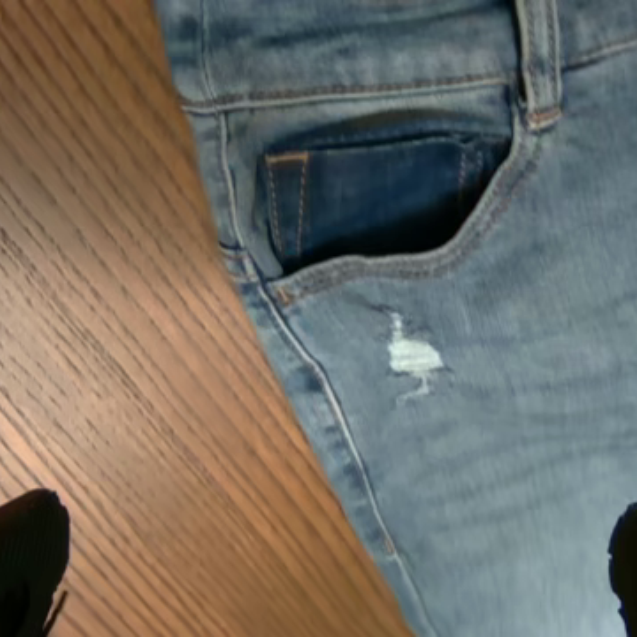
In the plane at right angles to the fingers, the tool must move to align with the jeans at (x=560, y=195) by 3.3 inches to the right and 0.7 inches up.
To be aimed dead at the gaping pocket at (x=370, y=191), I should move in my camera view up.
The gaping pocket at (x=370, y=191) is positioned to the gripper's right.
